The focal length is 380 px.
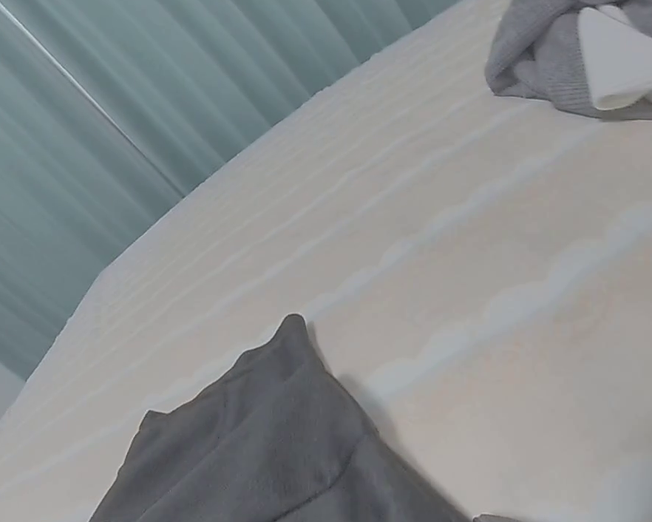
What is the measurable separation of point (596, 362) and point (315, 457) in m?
0.098

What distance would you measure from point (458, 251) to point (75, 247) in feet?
5.728

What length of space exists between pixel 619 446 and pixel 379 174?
26.3 cm

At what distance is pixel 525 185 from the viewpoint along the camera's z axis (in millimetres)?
189

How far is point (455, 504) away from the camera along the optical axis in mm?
94

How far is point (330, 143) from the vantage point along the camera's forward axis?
50.3 cm

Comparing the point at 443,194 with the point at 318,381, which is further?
the point at 443,194

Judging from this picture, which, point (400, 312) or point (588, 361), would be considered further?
point (400, 312)

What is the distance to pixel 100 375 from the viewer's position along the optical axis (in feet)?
1.246

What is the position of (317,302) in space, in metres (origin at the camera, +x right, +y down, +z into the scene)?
(-0.005, 0.024, 0.221)

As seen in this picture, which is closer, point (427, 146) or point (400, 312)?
point (400, 312)

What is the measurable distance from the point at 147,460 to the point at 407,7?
1.409 meters

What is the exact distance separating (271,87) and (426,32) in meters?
0.600

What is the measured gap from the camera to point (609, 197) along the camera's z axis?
0.488 ft

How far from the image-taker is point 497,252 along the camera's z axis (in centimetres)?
16.6

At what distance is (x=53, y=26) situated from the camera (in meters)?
1.060

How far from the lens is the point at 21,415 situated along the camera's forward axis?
1.763 feet

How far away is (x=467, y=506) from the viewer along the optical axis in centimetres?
9.2

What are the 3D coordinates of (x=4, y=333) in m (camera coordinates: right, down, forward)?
(-1.825, 0.340, 1.699)

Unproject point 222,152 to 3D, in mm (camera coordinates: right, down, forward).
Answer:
(-360, -391, 1328)

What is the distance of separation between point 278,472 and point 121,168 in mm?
1492

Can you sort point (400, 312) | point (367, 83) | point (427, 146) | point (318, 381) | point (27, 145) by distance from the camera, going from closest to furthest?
point (318, 381) → point (400, 312) → point (427, 146) → point (367, 83) → point (27, 145)

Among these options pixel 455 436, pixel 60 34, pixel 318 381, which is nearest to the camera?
pixel 455 436
